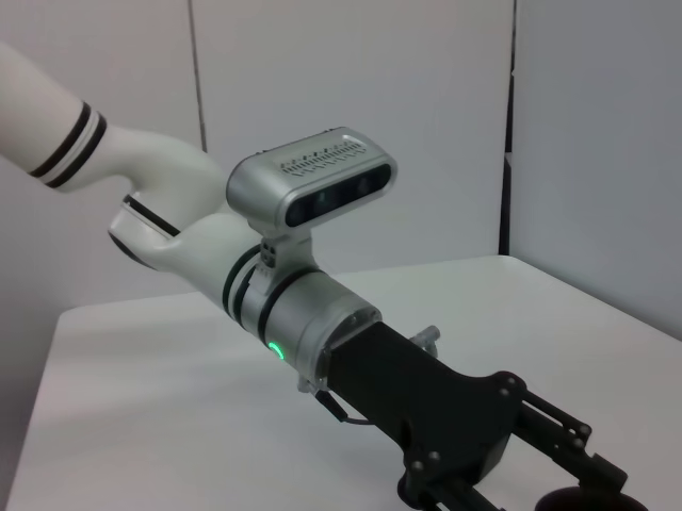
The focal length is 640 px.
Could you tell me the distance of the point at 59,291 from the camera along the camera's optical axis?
755 mm

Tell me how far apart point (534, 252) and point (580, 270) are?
3.88 inches

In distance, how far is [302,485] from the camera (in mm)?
443

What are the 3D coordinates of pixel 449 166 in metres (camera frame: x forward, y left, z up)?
(0.870, -0.136, 0.122)

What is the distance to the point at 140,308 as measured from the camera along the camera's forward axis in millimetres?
765

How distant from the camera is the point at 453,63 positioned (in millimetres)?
823

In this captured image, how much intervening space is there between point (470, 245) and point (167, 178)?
554mm

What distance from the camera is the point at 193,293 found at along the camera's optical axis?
80.8cm

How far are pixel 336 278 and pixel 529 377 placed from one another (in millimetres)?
336

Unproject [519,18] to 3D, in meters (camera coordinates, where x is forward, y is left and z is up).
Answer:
(0.837, -0.220, 0.307)

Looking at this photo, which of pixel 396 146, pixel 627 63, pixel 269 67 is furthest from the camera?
pixel 396 146

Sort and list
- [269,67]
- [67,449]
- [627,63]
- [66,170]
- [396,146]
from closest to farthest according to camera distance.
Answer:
[66,170]
[67,449]
[627,63]
[269,67]
[396,146]

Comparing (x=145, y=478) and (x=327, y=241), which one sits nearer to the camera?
(x=145, y=478)

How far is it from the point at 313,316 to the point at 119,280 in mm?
472

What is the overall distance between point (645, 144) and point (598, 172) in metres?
0.081

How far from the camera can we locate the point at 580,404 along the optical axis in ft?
1.773

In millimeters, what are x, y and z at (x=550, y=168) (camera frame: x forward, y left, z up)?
(835, -260, 114)

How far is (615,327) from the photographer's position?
2.263 ft

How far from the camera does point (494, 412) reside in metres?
0.324

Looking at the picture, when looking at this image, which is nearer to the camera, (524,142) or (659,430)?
(659,430)

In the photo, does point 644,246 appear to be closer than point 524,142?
Yes

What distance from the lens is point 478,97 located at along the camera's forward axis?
33.45 inches

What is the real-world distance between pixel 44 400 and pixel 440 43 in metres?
0.597
